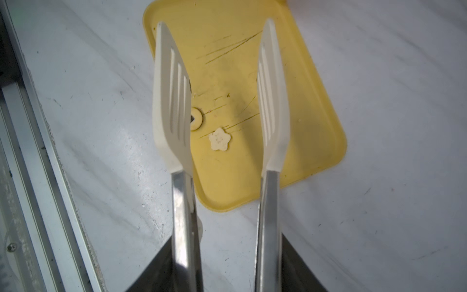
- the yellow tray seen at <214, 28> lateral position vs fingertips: left 2 centimeters
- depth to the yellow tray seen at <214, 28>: 26 centimeters
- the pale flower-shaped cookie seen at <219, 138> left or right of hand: left
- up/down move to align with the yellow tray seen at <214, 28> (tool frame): up 13 centimeters
